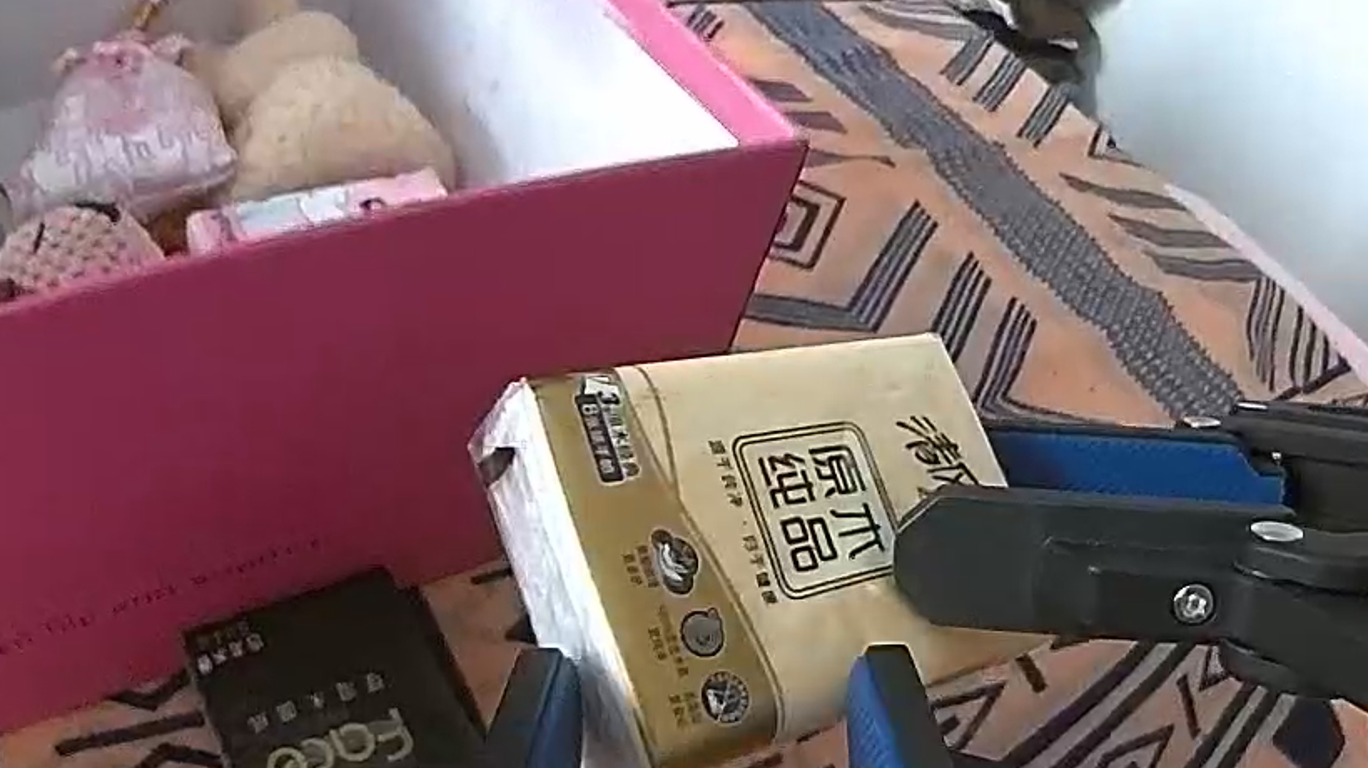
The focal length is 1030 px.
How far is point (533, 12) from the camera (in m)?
0.248
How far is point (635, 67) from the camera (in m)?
0.219
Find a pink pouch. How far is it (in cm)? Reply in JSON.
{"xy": [132, 126], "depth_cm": 24.2}
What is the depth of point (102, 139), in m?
0.237
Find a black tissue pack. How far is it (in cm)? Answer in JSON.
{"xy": [324, 727], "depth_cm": 17.1}
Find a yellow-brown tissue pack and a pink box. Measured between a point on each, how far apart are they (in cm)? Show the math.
Yellow-brown tissue pack: pixel (750, 551), depth ≈ 12.7 cm
Pink box: pixel (82, 510), depth ≈ 14.0 cm
Gap across the image ≈ 10.5 cm
Depth gap = 14.0 − 12.7 = 1.3 cm
Total distance = √(gap across the image² + depth gap²) = √(10.5² + 1.3²) = 10.6 cm
